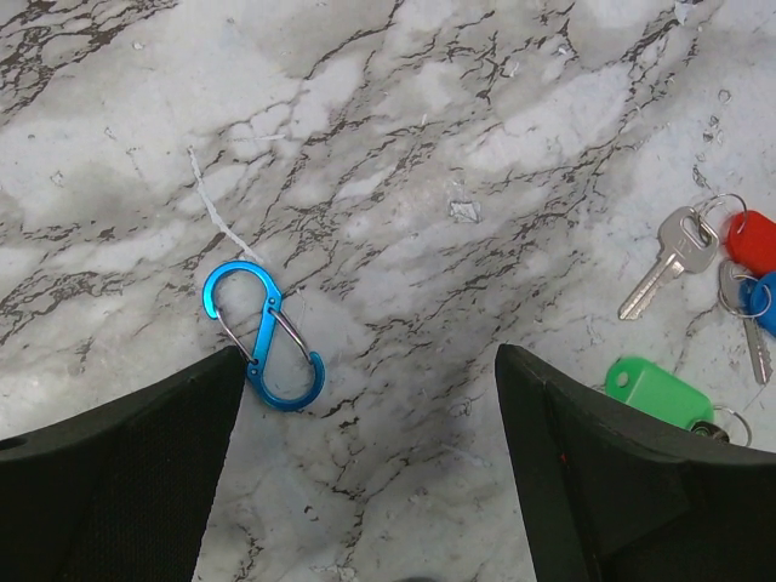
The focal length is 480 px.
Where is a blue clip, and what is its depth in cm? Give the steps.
Pixel: (270, 312)
Edges: (221, 267), (307, 404)
Size in the image = sqrt((307 - 221)^2 + (404 - 267)^2) = 162 px
True size: about 5.2 cm
Depth = focal length * true size / size in the image = 480 * 5.2 / 162 = 15.4 cm
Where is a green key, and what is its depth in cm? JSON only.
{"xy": [637, 382], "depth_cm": 17.7}
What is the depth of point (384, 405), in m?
0.16
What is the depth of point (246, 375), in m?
0.15
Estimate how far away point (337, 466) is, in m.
0.16
